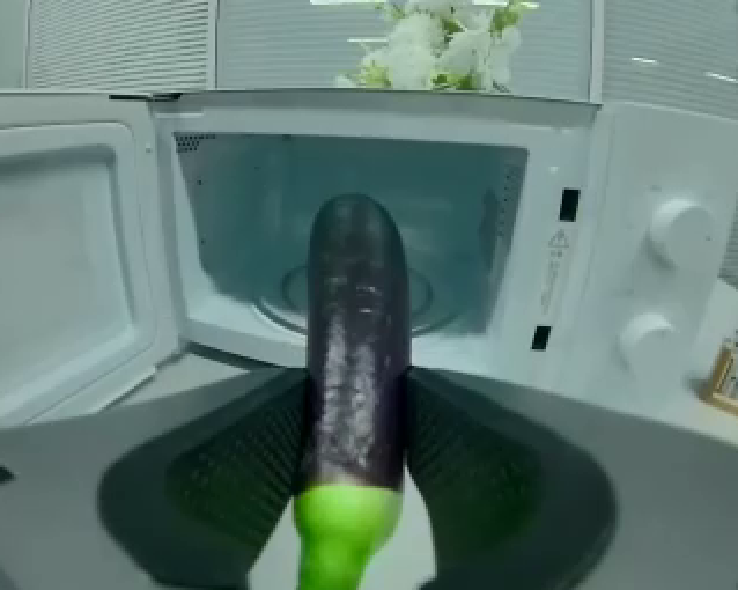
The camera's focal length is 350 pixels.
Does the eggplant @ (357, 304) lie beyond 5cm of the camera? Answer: yes
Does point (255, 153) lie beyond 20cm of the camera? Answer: yes
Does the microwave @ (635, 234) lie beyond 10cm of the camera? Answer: yes
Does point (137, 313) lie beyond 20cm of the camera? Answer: yes
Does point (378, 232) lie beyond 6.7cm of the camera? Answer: yes
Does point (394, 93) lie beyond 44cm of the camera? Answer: no
